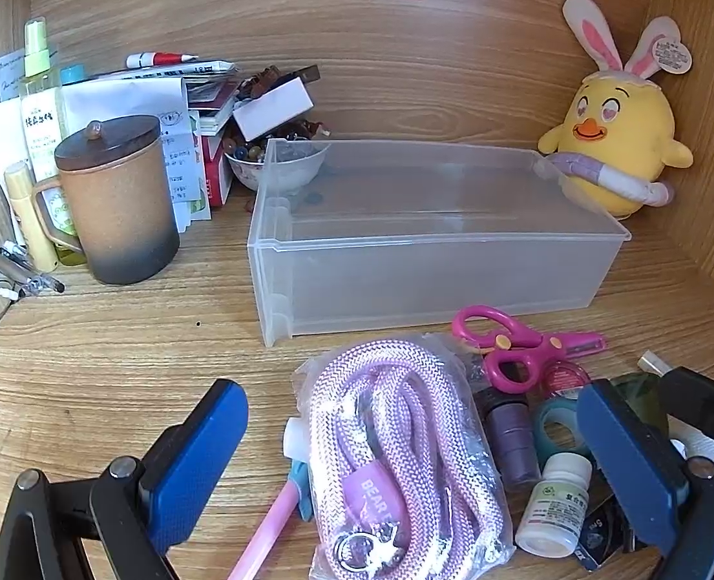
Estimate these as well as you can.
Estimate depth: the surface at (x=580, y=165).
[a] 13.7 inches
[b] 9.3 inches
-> a
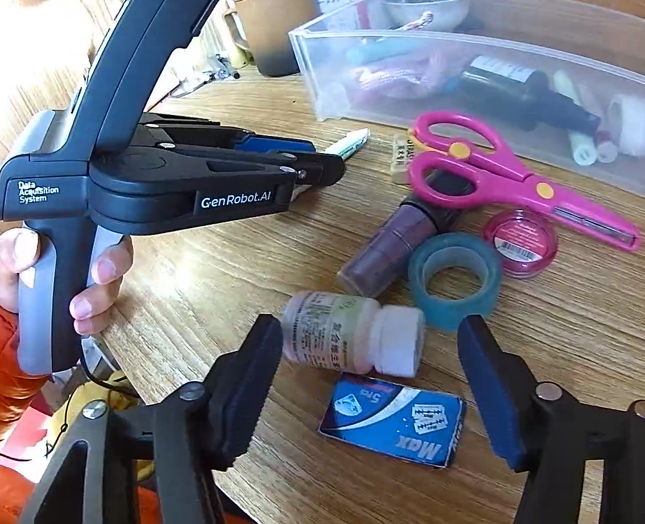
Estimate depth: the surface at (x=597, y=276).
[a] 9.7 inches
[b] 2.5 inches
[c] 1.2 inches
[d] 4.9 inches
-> d
